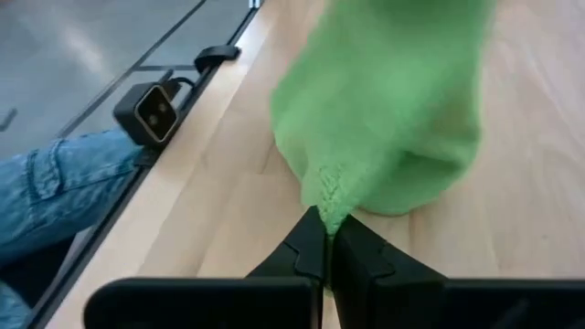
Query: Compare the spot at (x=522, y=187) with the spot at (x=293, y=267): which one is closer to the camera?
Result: the spot at (x=293, y=267)
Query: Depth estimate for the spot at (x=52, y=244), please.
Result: approximately 0.608 m
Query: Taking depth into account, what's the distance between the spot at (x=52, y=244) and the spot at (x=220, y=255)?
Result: approximately 0.611 m
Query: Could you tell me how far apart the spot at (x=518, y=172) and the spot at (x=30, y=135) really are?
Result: approximately 2.452 m
